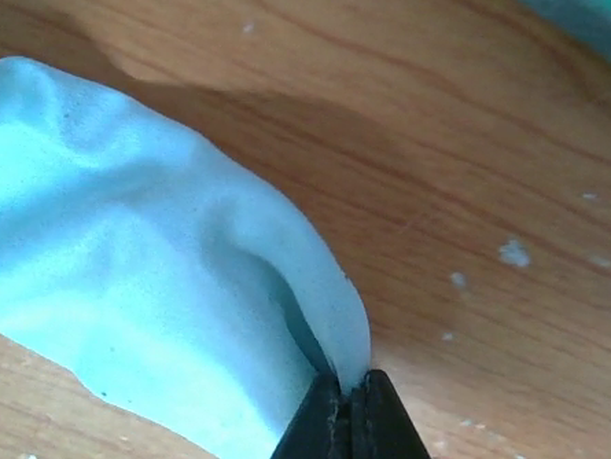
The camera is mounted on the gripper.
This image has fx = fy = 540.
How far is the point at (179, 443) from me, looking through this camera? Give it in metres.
That's 0.125 metres.

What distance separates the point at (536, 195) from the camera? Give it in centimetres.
I'd say 10.3 centimetres.

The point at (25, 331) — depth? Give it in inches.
Close to 4.5 inches.

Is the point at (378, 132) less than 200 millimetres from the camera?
yes

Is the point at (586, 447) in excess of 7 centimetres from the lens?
yes

